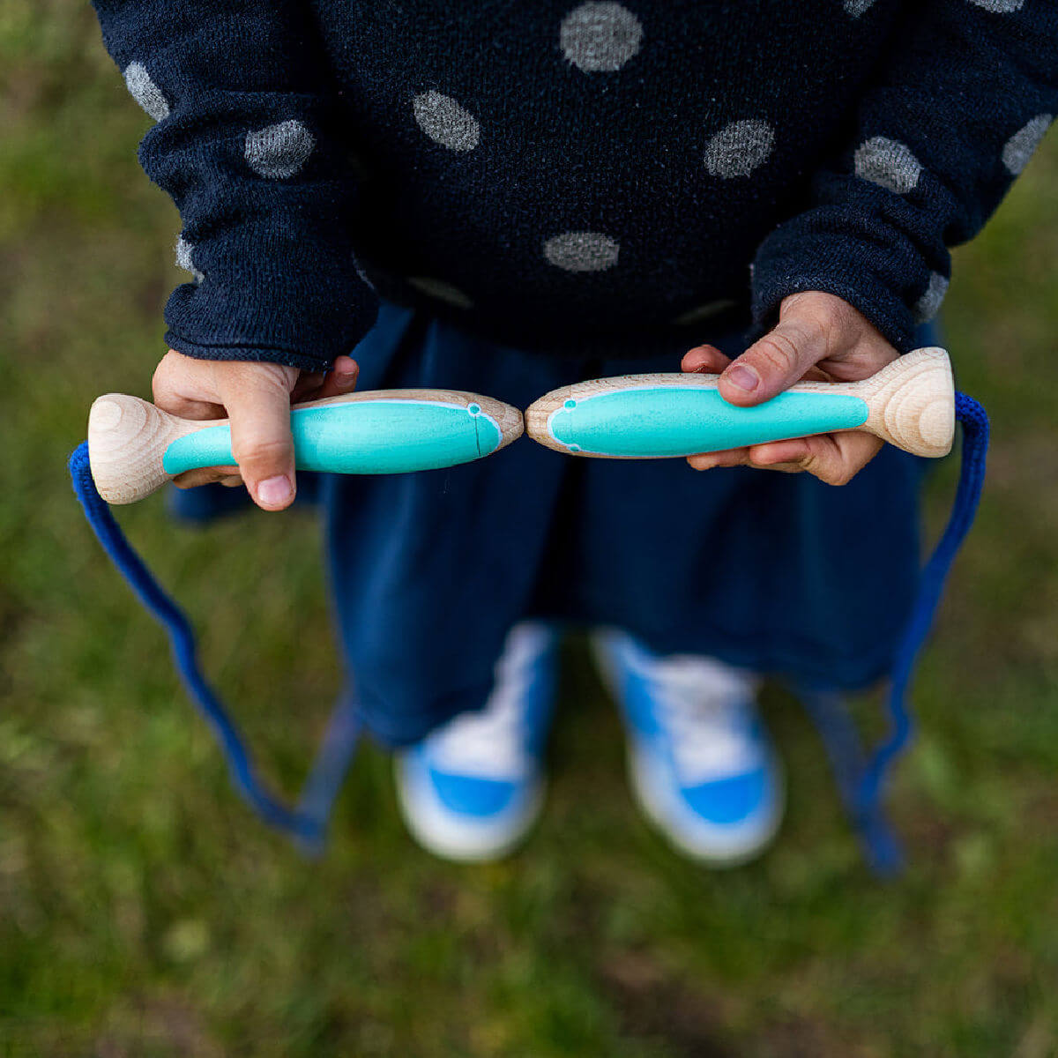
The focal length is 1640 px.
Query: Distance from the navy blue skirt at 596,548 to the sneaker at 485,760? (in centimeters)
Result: ~19.7 cm.
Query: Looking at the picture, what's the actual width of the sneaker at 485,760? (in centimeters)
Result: ~6.5 cm.
